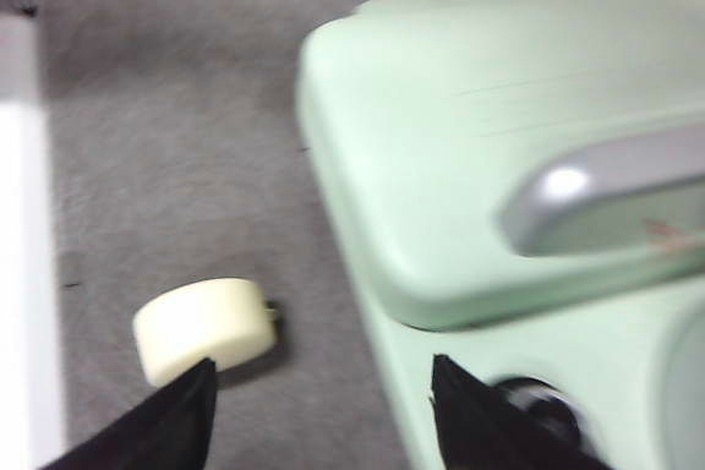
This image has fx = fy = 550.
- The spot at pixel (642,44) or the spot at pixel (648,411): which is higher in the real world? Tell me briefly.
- The spot at pixel (642,44) is higher.
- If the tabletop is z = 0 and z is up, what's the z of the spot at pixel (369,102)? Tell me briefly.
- Its height is 88 mm.
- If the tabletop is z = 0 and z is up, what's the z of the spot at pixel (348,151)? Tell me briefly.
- It's 85 mm up.
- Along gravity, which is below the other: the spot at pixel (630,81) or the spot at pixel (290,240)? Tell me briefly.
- It's the spot at pixel (290,240).
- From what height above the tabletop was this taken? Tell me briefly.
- The camera is at 279 mm.
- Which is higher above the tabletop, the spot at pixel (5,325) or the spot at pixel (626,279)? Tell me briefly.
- The spot at pixel (626,279) is higher.
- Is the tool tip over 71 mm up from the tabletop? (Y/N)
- Y.
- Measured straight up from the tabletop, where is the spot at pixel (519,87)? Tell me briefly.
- Its height is 91 mm.
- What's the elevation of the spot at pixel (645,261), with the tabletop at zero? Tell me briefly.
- It's 81 mm up.
